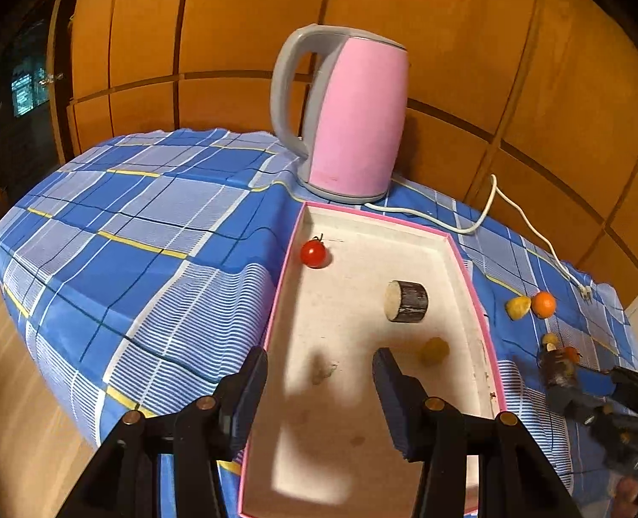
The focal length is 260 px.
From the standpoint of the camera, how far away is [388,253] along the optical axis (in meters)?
0.295

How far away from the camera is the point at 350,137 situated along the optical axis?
11.91 inches

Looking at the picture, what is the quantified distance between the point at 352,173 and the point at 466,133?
0.912 ft

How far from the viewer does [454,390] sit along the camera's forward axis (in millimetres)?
178

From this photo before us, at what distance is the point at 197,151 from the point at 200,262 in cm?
33.7

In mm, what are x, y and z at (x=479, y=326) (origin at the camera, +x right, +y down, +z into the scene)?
(152, 61, 207)

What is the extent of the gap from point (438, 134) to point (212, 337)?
1.626 feet

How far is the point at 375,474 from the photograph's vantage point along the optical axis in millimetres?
125

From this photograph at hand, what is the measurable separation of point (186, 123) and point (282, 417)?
72.1 centimetres

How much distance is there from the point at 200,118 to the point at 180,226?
44.7 cm

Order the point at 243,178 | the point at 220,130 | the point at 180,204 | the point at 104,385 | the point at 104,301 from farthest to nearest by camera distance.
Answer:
1. the point at 220,130
2. the point at 243,178
3. the point at 180,204
4. the point at 104,301
5. the point at 104,385

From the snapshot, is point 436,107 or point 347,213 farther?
point 436,107

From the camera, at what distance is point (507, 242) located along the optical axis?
0.402 metres

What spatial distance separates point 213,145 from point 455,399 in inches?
22.82

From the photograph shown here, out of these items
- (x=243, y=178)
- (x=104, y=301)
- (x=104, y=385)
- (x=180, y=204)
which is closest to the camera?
(x=104, y=385)

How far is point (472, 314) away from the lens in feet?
0.726

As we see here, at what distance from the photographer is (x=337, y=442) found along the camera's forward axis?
141 millimetres

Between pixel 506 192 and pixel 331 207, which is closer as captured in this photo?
pixel 331 207

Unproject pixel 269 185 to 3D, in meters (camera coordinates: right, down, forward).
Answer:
(-0.069, -0.106, 0.357)

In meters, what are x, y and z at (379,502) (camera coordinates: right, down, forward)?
(0.040, 0.155, 0.110)

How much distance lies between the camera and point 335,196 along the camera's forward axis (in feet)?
1.168

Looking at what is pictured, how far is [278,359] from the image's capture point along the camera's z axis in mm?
179
